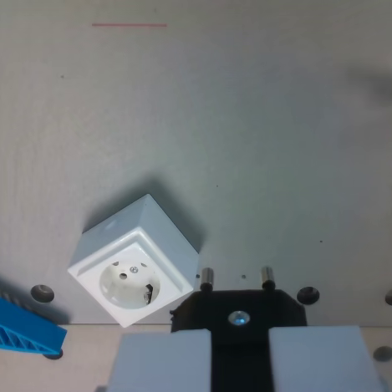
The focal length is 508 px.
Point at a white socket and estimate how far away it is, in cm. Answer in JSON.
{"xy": [135, 260], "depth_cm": 33.0}
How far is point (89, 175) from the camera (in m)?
0.353
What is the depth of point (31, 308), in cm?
40.8
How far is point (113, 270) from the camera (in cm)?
34.8
